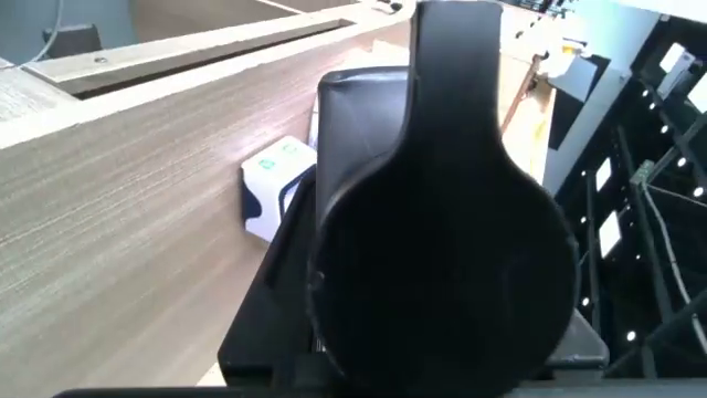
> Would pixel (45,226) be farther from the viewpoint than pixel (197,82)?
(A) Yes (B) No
(B)
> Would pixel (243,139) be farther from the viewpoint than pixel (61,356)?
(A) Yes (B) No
(A)
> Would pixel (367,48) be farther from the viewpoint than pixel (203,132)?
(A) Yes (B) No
(A)
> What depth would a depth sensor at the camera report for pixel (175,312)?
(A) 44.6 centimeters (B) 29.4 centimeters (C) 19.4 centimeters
(A)
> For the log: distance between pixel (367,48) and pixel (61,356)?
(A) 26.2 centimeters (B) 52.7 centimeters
(B)
